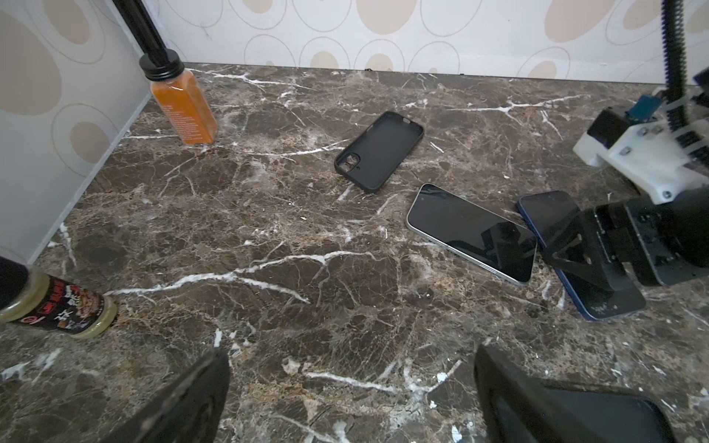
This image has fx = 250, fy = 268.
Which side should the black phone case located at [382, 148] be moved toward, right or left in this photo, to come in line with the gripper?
left
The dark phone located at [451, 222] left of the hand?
no
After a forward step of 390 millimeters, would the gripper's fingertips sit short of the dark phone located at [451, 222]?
no
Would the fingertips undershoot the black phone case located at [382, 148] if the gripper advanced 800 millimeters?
no
